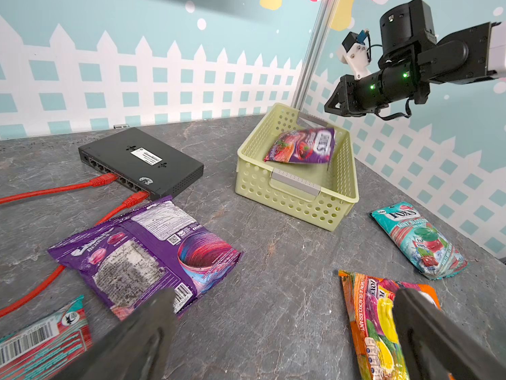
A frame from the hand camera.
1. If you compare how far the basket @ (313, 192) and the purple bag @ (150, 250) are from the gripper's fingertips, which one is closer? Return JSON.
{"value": "purple bag"}
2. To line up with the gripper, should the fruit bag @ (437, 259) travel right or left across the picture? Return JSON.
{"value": "left"}
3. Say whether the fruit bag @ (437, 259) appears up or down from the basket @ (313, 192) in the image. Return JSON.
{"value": "down"}
